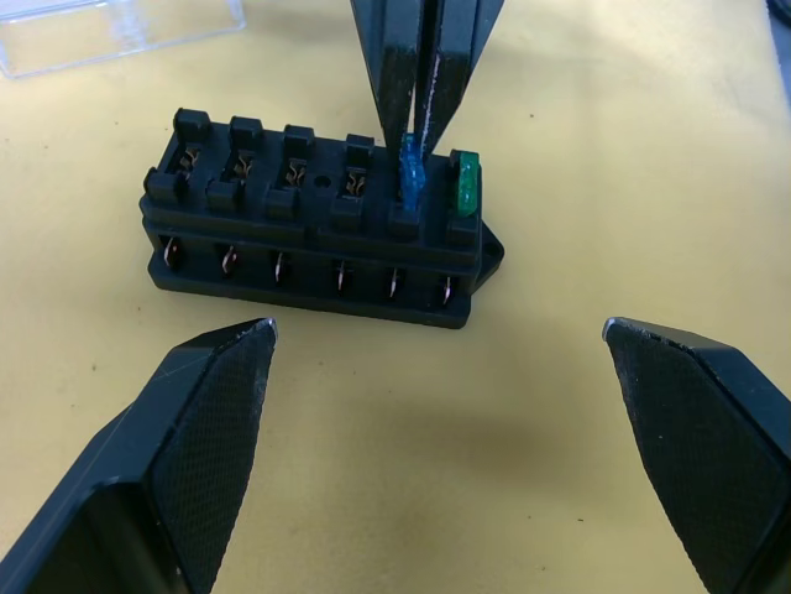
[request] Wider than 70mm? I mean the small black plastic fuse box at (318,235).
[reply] nope
